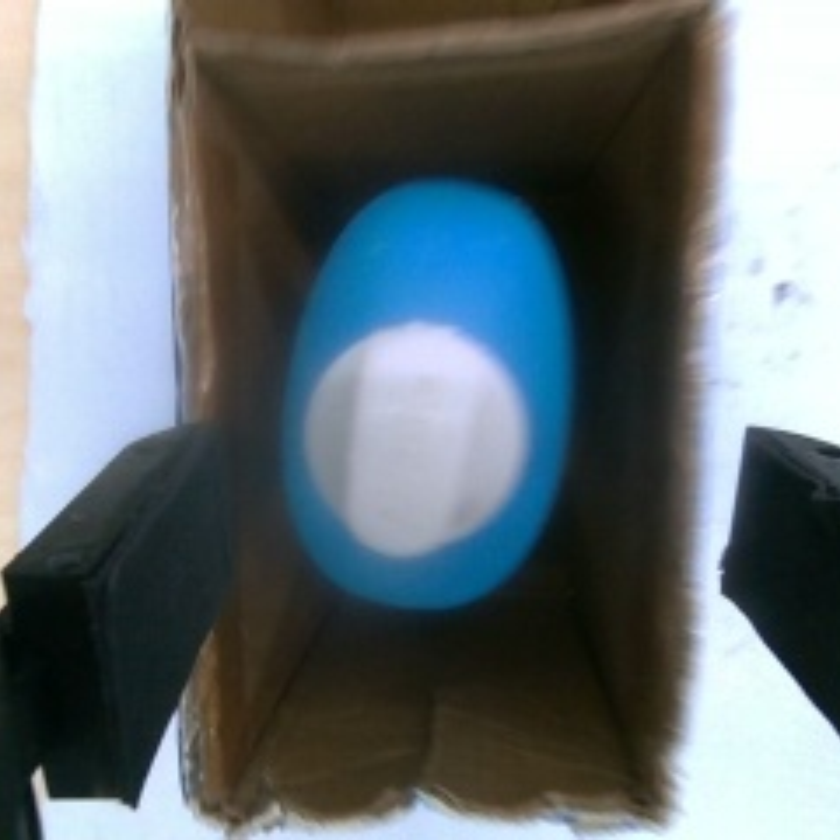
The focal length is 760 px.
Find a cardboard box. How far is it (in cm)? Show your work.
Location: (509, 78)
Endpoints: (187, 413), (691, 413)
Apparent span = 691 - 187 = 504 px
True span ~ 9.4 cm
Distance = focal length * true span / apparent span = 760 * 9.4 / 504 = 14.2 cm
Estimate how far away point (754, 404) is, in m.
0.30
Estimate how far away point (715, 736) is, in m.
0.31
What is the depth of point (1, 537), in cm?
34.4
